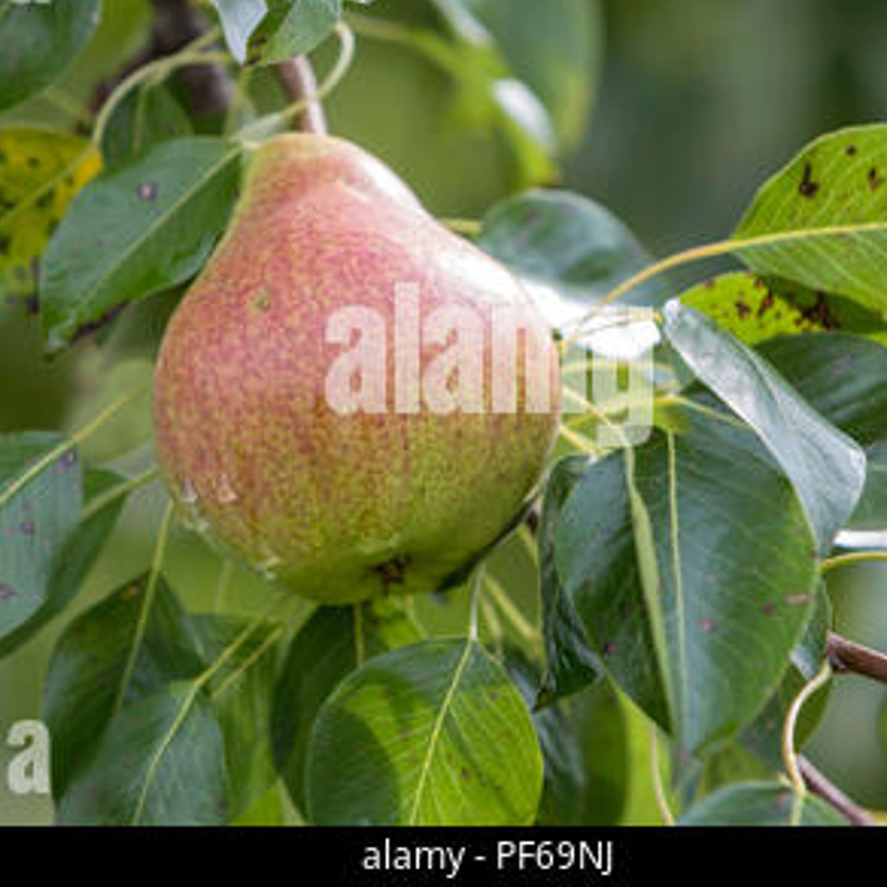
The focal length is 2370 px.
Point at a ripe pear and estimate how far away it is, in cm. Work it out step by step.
Pixel: (350, 384)
Endpoints: (296, 135), (399, 590)
Span in the image = √((399 - 296)² + (590 - 135)²) = 467 px
Physical span ≈ 8.5 cm
Distance = focal length · physical span / span in the image = 2370 · 8.5 / 467 = 43.1 cm
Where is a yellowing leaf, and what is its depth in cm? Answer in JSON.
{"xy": [1, 217], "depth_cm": 51.7}
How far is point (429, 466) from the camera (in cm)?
42.5
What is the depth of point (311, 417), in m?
0.420
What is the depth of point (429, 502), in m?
0.427
